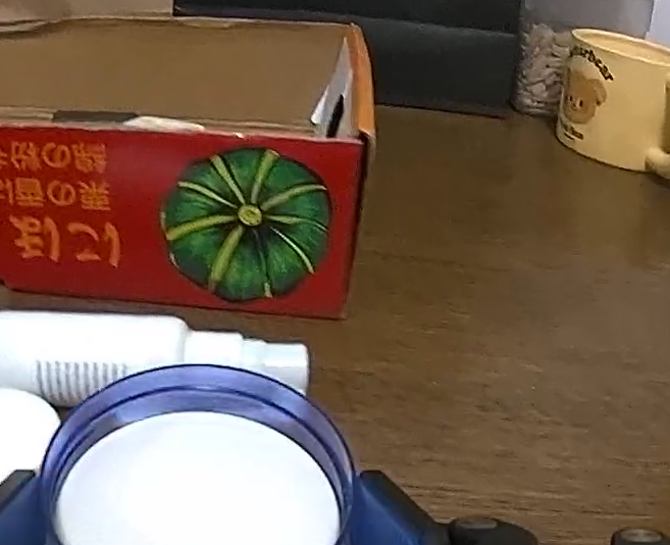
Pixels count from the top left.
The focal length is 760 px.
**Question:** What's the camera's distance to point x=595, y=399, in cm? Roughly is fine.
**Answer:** 26 centimetres

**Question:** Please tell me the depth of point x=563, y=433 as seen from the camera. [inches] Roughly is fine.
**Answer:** 9 inches

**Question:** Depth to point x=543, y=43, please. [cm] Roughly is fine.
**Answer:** 55 centimetres

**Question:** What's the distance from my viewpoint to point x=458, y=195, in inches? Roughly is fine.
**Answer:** 16 inches

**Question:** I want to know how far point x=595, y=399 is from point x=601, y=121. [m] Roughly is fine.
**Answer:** 0.28 metres

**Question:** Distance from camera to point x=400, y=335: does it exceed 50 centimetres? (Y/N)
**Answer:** N

